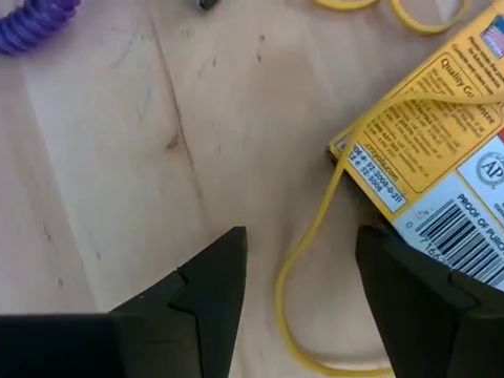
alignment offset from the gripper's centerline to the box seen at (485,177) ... 5 cm right / 2 cm up
